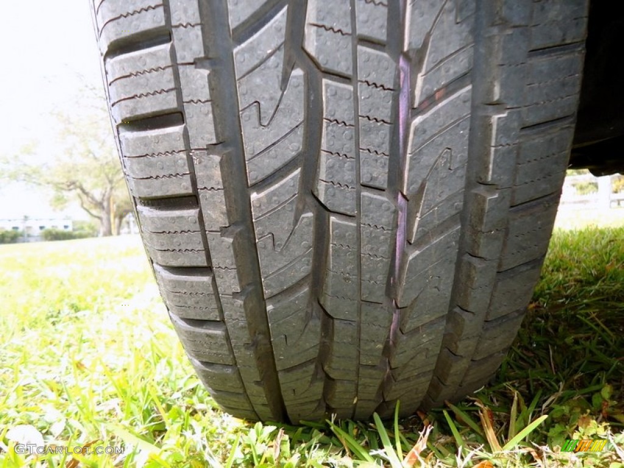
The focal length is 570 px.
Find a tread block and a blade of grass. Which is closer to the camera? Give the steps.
Tread block: at (275, 130), depth: about 27.7 cm
Blade of grass: at (397, 432), depth: about 34.6 cm
Depths: 27.7 < 34.6
Closer: tread block
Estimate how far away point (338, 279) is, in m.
0.301
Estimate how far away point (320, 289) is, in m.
0.305
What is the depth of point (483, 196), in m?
0.290
